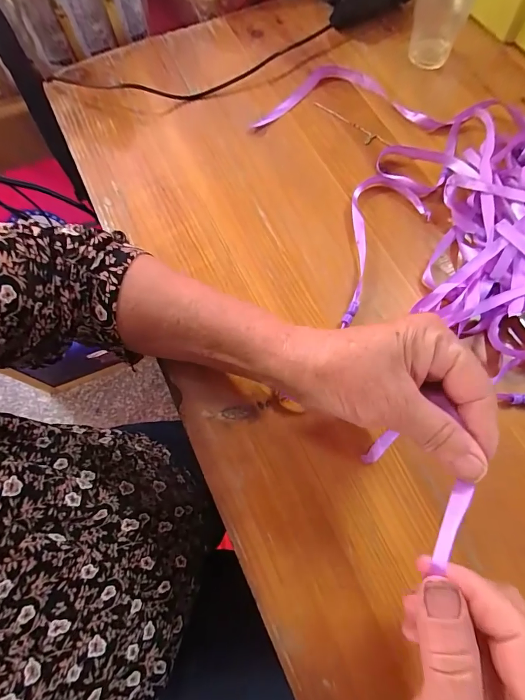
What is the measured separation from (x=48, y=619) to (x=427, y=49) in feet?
2.11

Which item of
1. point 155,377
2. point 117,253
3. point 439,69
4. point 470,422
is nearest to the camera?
point 470,422

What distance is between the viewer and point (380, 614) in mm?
209

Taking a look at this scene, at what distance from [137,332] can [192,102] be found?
0.992ft

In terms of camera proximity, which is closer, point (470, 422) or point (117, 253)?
point (470, 422)

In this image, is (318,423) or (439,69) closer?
(318,423)

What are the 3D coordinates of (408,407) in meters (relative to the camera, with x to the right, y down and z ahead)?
(0.072, 0.029, 0.162)

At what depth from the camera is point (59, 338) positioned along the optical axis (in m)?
0.27

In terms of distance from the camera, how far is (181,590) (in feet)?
1.06

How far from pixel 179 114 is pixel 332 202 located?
0.21 metres

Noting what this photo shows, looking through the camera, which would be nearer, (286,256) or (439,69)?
(286,256)

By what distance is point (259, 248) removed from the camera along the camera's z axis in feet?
1.10

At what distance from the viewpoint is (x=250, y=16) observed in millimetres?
470

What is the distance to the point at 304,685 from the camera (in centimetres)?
20.3

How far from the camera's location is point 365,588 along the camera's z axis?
21.5cm

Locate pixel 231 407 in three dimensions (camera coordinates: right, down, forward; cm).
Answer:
(-2.2, 4.8, 27.8)

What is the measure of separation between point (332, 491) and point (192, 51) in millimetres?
508

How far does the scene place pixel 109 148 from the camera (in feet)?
1.33

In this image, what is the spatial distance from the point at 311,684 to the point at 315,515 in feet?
0.34

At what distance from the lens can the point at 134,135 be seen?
1.337ft

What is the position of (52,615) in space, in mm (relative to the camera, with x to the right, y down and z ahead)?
(-140, 182, 234)

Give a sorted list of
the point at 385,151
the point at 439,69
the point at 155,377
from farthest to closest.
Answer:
the point at 155,377 → the point at 439,69 → the point at 385,151

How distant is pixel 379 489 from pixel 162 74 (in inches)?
19.59
